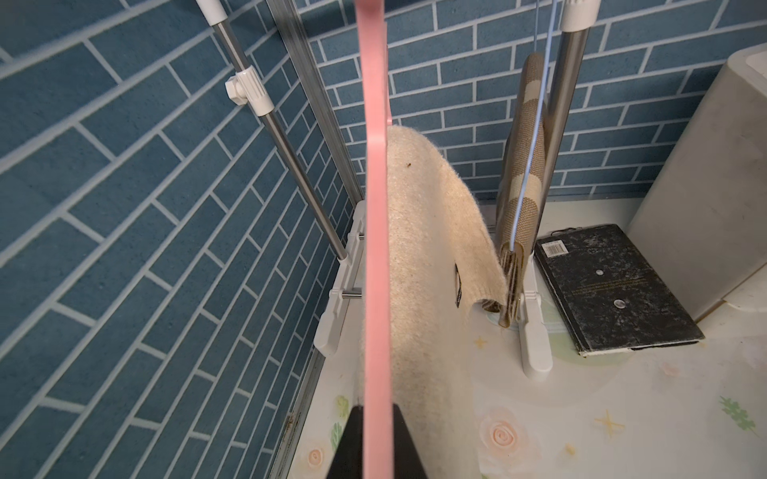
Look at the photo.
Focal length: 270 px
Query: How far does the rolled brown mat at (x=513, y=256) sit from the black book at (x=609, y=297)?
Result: 265 mm
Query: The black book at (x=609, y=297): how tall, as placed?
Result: 15 mm
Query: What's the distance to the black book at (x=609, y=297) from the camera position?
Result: 438 mm
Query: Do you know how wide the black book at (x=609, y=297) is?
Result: 166 mm
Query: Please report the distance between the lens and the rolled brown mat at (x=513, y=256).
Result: 309 mm
